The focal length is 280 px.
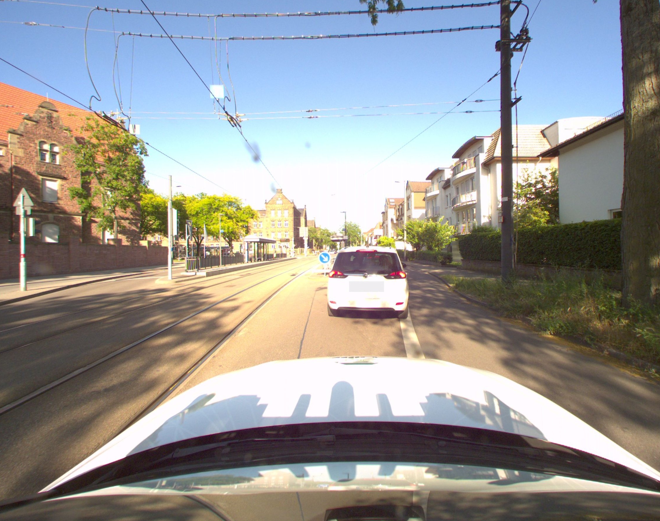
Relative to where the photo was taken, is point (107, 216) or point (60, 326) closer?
point (60, 326)

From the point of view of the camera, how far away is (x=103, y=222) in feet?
108

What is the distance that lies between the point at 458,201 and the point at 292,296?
22793 millimetres

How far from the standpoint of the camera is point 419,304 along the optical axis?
8.06 metres

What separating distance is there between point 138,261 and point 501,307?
108 ft

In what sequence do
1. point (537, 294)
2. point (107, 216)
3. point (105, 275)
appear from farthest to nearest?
point (107, 216) > point (105, 275) > point (537, 294)

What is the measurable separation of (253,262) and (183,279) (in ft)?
53.3

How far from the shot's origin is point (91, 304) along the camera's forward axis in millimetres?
9380

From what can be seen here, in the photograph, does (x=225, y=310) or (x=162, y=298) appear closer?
(x=225, y=310)

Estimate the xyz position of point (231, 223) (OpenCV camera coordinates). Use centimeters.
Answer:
(-1778, -682, 5373)

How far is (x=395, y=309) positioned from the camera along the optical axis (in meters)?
6.07

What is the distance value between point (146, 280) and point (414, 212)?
136 ft

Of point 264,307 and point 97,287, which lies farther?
point 97,287

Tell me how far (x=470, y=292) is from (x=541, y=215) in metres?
10.1

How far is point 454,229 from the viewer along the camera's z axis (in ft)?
91.1

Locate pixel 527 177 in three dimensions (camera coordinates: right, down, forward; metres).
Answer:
(13.98, -5.78, 18.79)

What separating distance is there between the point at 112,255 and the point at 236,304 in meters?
23.6

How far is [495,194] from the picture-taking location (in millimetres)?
22375

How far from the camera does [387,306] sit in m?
5.86

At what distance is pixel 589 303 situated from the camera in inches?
190

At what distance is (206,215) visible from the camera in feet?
183

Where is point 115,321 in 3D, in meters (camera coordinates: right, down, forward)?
(-4.86, 1.37, 6.99)

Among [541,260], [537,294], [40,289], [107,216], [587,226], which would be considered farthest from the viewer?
[107,216]
